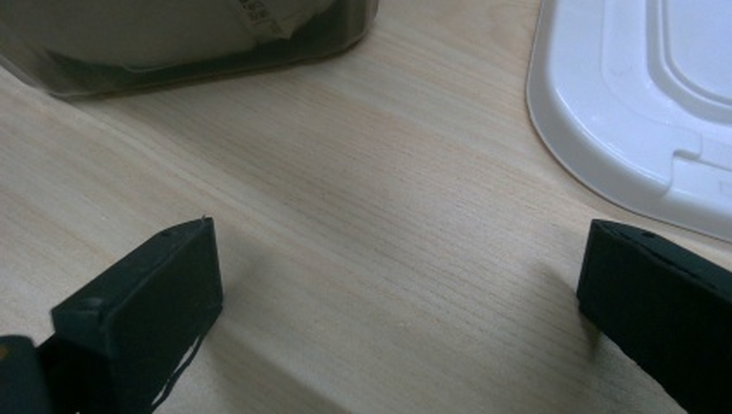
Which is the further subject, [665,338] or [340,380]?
[340,380]

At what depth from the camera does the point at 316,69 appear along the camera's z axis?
134 mm

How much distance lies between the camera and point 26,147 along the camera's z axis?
0.391 ft

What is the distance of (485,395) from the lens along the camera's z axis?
0.284ft

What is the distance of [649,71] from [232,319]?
148mm

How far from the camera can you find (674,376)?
6.3 centimetres

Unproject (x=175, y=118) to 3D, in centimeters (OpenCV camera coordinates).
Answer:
(-6.3, -2.9, 12.4)

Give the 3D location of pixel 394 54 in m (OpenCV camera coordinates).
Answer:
(0.011, -0.056, 0.138)

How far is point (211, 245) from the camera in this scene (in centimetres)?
7.7

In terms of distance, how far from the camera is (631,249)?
2.76 inches

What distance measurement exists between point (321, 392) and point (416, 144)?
7.6cm

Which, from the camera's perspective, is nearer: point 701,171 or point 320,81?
point 701,171

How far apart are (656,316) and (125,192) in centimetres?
13.3

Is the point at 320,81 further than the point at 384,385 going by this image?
Yes

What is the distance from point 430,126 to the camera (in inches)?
4.82

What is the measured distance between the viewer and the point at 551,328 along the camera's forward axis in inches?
3.68

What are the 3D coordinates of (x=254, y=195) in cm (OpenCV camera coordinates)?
(-3.3, -0.3, 11.1)

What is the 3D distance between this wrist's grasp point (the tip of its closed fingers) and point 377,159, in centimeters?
2.2

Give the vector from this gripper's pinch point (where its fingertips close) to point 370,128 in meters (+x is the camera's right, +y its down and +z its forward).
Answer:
(-0.007, -0.032, 0.010)

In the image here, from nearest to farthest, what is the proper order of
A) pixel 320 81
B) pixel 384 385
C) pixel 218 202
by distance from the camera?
pixel 384 385 < pixel 218 202 < pixel 320 81

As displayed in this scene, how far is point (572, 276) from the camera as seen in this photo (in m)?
0.099

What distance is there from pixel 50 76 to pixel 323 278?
0.337ft

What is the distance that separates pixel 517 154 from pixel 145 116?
122mm

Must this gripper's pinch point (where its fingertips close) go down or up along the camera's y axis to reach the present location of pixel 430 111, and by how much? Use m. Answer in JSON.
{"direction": "up", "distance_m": 0.038}

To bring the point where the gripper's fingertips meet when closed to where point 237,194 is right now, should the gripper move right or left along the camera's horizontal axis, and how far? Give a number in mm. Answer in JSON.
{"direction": "left", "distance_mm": 47}

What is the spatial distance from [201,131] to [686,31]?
0.166 m

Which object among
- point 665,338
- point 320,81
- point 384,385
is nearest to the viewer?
point 665,338
